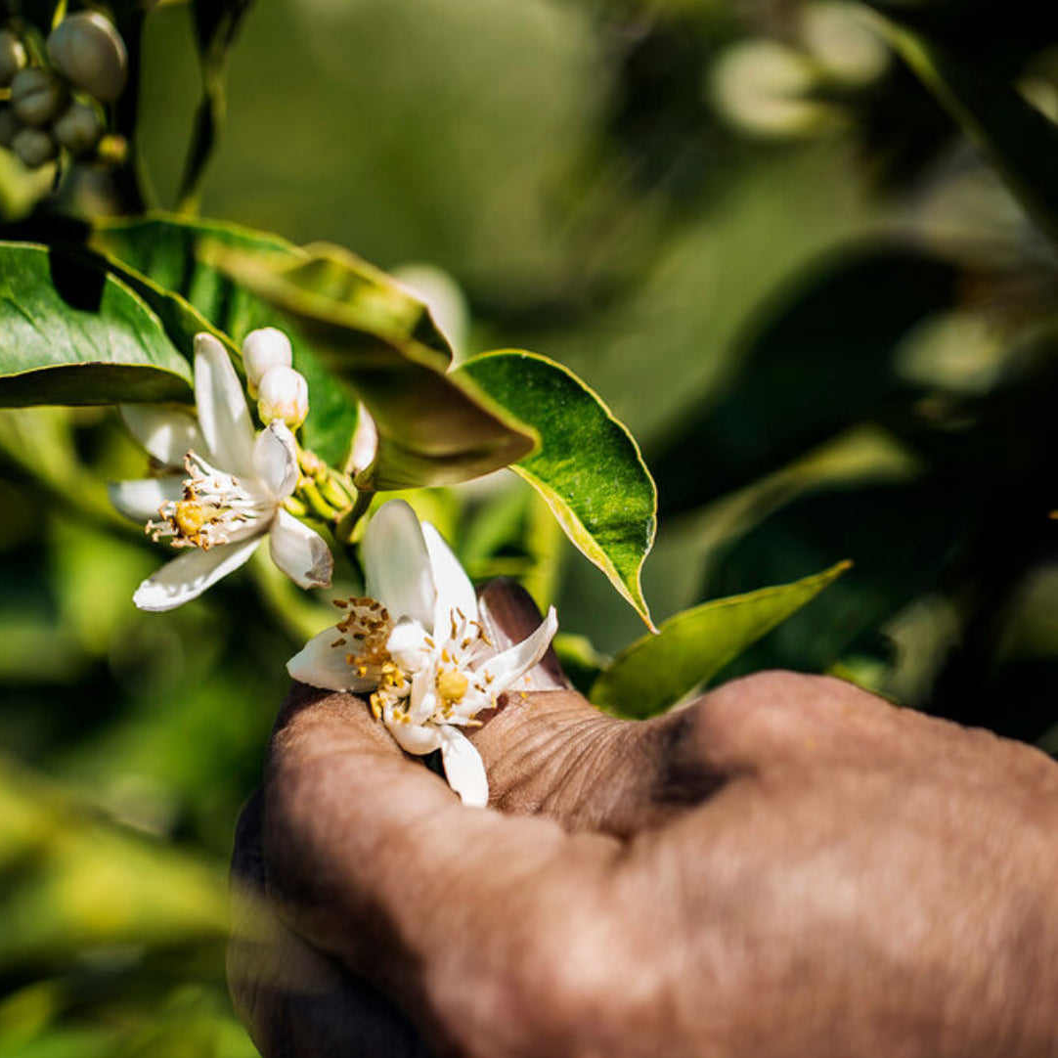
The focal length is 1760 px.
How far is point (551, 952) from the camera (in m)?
0.193
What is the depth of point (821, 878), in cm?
19.6
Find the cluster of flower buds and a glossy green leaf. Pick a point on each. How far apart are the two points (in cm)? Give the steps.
Cluster of flower buds: pixel (53, 87), depth ≈ 27.0 cm
Glossy green leaf: pixel (385, 364), depth ≈ 19.7 cm
Offset in the image plane ≈ 7.5 cm
Depth offset = 27.0 - 19.7 = 7.3 cm
Distance = sqrt(offset in the image plane^2 + depth offset^2) = sqrt(7.5^2 + 7.3^2) = 10.5 cm
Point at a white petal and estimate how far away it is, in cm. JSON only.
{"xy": [223, 409], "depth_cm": 24.8}
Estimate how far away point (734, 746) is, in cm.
20.9
